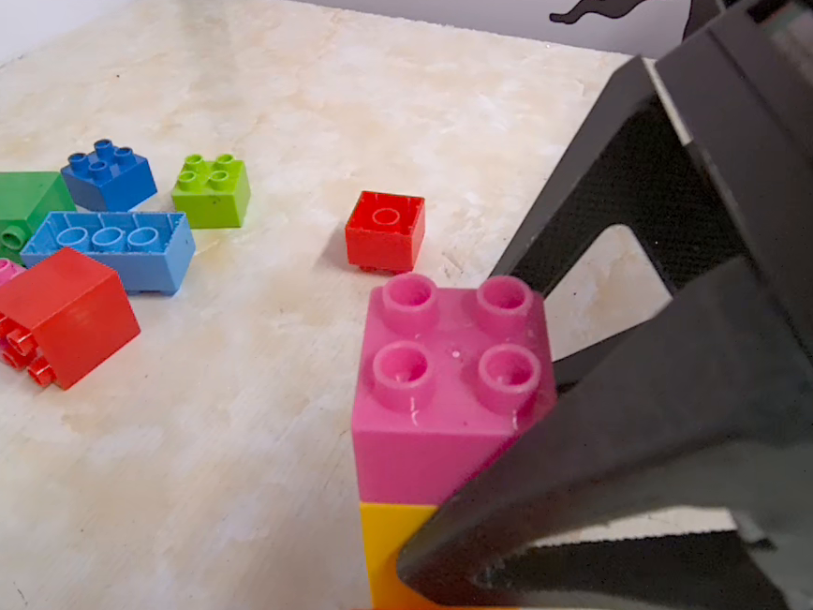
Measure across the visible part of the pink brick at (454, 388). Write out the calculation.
Physical size ≈ 3.4 cm
Endpoints: (450, 496), (458, 288)
Size in pixels = √((458 − 450)² + (496 − 288)²) = 208 px
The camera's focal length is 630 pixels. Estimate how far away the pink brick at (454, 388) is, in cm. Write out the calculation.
Depth = focal length × physical size / size in pixels = 630 × 3.4 / 208 = 10.3 cm
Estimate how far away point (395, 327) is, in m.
0.105
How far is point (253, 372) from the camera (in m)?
0.260
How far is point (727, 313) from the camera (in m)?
0.071
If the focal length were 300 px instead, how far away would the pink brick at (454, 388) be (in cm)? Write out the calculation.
Depth = focal length × physical size / size in pixels = 300 × 3.4 / 208 = 4.9 cm
